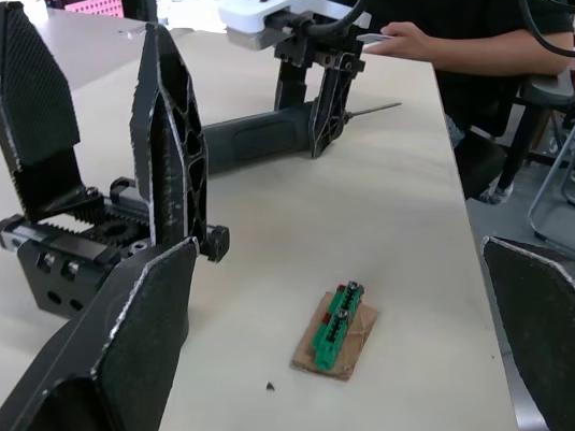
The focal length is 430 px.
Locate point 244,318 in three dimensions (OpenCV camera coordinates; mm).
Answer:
(-22, 52, 218)

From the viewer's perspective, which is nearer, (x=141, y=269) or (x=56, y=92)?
(x=141, y=269)

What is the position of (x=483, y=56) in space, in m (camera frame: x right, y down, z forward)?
(0.372, -0.303, 0.794)

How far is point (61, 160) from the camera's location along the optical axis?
0.174 metres

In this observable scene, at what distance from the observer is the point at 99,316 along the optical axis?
0.220ft

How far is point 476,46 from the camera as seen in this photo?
2.599ft

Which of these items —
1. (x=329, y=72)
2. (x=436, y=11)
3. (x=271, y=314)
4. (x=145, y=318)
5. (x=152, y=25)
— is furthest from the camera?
(x=436, y=11)

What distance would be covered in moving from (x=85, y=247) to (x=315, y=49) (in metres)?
0.215

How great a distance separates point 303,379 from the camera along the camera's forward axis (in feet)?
0.624

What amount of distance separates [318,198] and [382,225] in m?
0.052

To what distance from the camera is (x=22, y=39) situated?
140 millimetres

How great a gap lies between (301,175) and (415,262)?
0.400 feet

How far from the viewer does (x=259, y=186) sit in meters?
0.325

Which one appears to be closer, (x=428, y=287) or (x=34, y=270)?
(x=34, y=270)

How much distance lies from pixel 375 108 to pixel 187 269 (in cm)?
41.9

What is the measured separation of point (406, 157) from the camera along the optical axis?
383 mm

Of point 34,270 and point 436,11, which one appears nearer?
point 34,270

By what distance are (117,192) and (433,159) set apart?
0.287m

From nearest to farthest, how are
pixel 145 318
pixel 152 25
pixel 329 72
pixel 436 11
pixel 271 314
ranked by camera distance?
pixel 145 318, pixel 152 25, pixel 271 314, pixel 329 72, pixel 436 11

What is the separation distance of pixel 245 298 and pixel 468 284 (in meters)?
0.131

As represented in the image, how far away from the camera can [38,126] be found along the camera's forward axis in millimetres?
156

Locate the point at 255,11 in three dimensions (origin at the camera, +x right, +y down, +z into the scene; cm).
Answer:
(-1.9, -12.4, 26.0)

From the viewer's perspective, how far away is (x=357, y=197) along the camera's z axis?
321 mm
